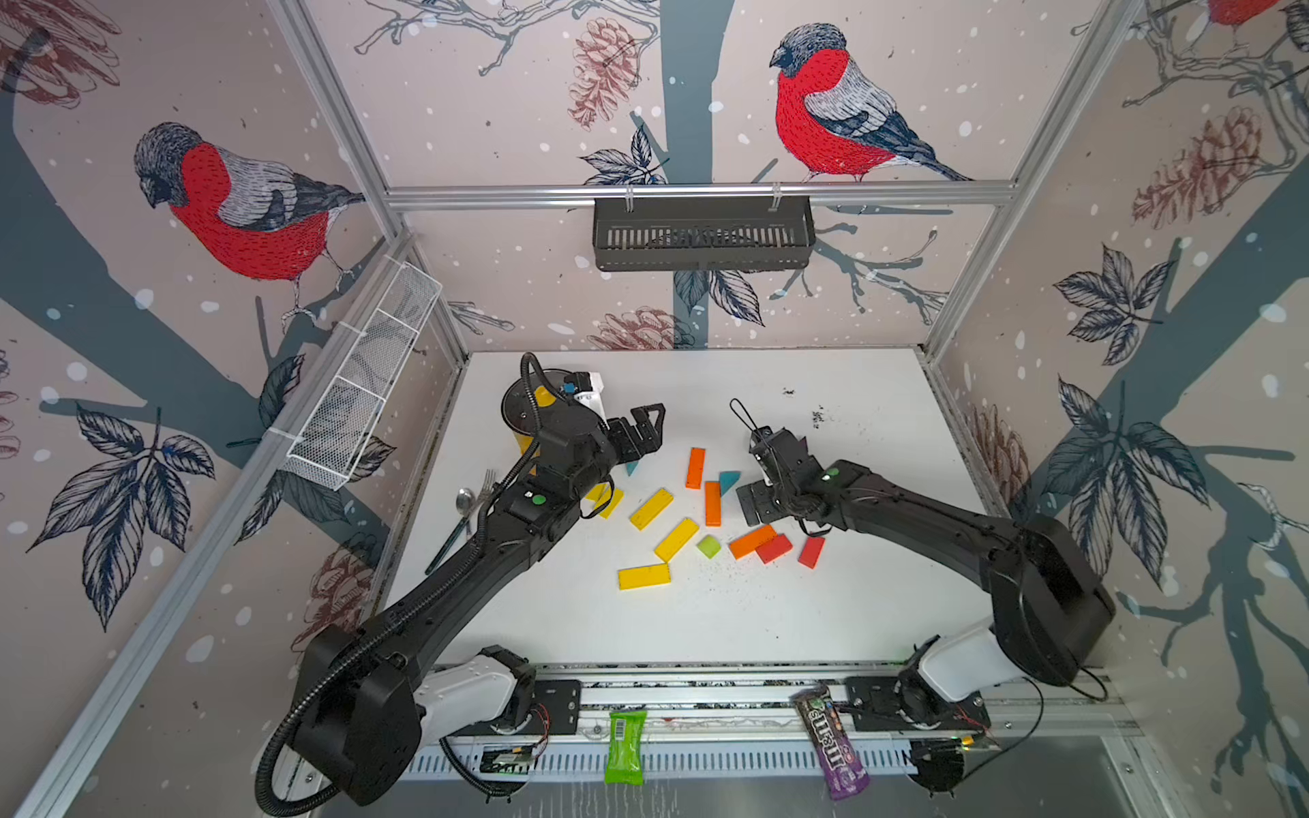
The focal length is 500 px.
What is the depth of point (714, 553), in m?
0.91
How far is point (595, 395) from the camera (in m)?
0.70
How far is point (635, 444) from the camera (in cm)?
68.9
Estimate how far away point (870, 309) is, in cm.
119.2
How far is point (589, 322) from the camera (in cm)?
121.4
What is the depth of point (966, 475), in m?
1.01
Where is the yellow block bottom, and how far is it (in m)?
(654, 574), 0.872 m
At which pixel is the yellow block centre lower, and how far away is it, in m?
(686, 528), 0.934 m
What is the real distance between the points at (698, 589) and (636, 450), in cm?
33.3
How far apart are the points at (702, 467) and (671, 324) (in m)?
0.39
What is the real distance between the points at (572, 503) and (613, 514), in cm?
36.7
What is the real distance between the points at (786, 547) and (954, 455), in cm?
44.2
